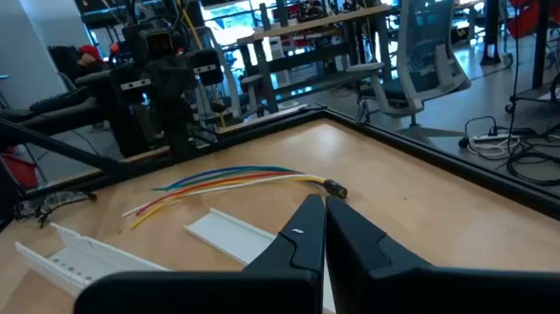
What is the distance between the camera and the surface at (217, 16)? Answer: 341.7 cm.
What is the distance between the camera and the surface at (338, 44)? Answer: 231.5 cm.
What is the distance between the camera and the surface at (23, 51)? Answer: 344.4 cm.
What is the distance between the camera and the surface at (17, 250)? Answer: 51.4 cm.
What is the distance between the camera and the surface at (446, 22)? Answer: 172.2 cm.
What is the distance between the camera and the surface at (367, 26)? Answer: 207.1 cm.
